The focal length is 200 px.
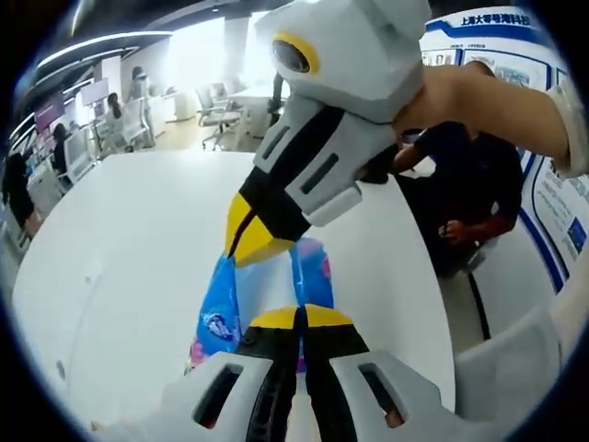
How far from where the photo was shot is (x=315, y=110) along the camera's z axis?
105 mm

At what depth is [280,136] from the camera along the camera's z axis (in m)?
0.118

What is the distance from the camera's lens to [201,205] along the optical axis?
33.4 cm

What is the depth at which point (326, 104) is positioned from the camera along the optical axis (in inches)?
3.95

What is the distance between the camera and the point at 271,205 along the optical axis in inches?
4.40

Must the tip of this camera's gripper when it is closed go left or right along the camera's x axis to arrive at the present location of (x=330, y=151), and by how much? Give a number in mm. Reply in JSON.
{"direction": "right", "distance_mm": 18}

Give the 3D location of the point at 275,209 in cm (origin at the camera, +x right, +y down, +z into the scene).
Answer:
(-1.5, -0.6, 11.0)

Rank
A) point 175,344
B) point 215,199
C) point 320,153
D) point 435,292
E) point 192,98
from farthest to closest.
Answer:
1. point 192,98
2. point 215,199
3. point 435,292
4. point 175,344
5. point 320,153

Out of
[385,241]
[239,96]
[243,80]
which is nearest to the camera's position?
[385,241]

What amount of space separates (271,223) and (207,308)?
73 millimetres

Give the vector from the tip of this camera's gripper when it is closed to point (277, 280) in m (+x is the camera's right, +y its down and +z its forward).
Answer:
(-0.029, 0.030, 0.121)

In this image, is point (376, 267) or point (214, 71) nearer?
point (376, 267)

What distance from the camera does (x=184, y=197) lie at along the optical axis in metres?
0.349

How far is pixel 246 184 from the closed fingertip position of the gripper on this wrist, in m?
0.081

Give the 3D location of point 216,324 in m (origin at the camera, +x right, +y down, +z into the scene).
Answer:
(-0.055, 0.068, 0.103)

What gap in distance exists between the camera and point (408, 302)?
23.0 centimetres

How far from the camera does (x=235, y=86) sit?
2.609 meters

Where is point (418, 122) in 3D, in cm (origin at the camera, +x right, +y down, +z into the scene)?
(6.8, -5.6, 8.9)

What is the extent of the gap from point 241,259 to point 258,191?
46mm

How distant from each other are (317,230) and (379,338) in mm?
193

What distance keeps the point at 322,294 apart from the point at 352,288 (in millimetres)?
137

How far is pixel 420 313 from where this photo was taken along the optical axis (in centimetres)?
21.5

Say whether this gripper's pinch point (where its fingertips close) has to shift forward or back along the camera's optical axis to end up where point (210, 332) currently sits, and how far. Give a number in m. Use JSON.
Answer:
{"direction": "back", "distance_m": 0.024}

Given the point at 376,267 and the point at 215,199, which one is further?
the point at 215,199

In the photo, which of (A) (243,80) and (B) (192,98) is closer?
(A) (243,80)

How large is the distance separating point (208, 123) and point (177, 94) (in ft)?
7.112

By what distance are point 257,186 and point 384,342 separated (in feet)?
0.737
